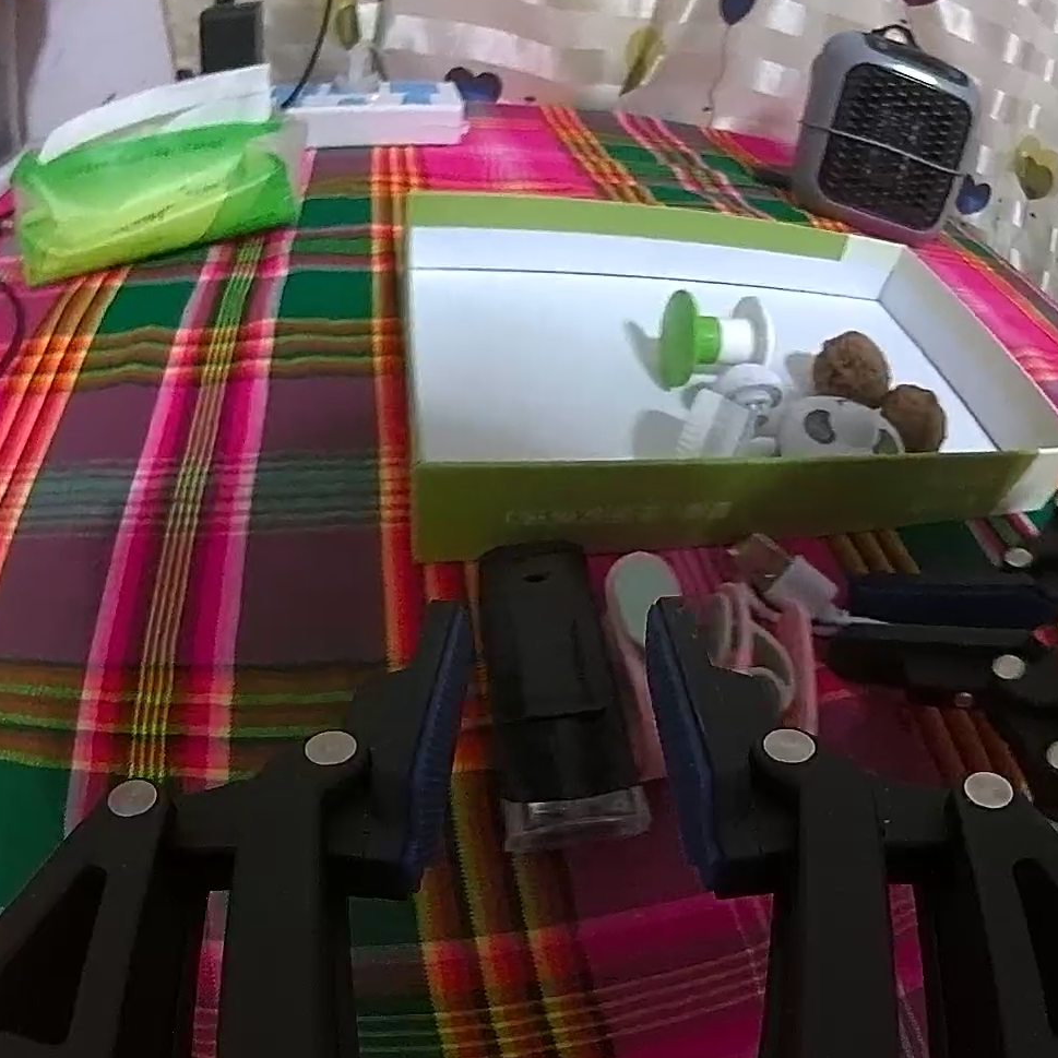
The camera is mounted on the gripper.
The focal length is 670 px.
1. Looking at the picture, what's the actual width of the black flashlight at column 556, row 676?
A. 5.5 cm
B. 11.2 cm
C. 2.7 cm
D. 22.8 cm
C. 2.7 cm
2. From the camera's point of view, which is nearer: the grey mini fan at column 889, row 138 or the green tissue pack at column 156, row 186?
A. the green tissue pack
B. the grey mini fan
A. the green tissue pack
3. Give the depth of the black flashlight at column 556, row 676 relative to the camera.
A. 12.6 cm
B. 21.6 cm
A. 12.6 cm
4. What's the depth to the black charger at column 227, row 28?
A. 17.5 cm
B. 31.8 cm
B. 31.8 cm
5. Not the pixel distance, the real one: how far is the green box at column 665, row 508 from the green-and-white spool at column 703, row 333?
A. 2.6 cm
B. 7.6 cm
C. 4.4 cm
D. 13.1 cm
B. 7.6 cm
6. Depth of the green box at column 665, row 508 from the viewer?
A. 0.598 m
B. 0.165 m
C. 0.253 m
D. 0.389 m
B. 0.165 m
